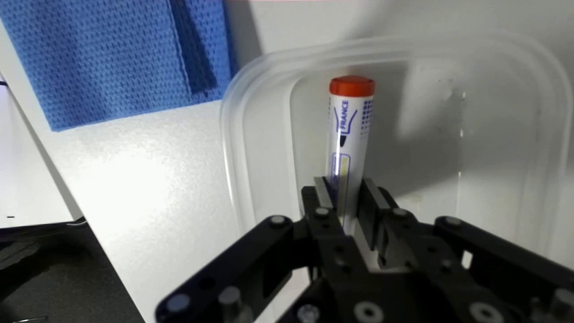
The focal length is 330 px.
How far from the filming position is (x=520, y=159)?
0.160 metres

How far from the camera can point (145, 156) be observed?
21.4cm

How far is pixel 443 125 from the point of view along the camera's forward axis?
163 mm

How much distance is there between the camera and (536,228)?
0.171 metres

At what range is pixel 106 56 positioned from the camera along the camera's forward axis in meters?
0.183

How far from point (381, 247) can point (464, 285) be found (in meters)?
0.047

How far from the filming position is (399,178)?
0.179m

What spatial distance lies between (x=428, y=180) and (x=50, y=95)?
0.722 feet

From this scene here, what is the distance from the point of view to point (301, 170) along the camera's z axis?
0.628 feet

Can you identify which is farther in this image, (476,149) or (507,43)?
(476,149)

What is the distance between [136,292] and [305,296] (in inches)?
9.07

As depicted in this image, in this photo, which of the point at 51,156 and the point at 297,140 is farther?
the point at 51,156

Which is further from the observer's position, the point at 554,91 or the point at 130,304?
the point at 130,304

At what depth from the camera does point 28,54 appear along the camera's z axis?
187 millimetres

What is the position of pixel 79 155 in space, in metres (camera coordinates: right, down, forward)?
(-0.145, -0.006, 0.228)

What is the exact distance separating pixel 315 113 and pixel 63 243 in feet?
6.238

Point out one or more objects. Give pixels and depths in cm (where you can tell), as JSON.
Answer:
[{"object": "clear plastic bowl", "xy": [381, 50]}, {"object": "marker", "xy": [349, 130], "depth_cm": 14.3}]

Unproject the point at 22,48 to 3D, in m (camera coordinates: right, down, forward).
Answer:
(-0.150, -0.065, 0.186)
